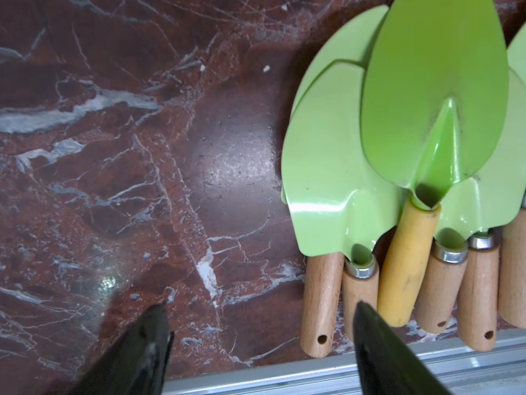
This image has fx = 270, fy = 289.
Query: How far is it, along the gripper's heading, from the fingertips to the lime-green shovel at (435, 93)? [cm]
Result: Approximately 6.2 centimeters.
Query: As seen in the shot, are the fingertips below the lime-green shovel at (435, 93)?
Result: Yep.
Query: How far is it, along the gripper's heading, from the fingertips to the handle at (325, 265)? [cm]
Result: Approximately 5.5 centimeters.
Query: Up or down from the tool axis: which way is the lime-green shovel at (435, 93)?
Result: You'd move up.
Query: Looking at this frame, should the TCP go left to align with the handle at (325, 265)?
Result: nope
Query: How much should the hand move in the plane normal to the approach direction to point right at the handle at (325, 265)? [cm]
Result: It's 4.0 centimeters to the right and 3.4 centimeters down in the gripper's frame.
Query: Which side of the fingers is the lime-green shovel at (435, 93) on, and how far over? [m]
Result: About 0.081 meters to the right, I think.
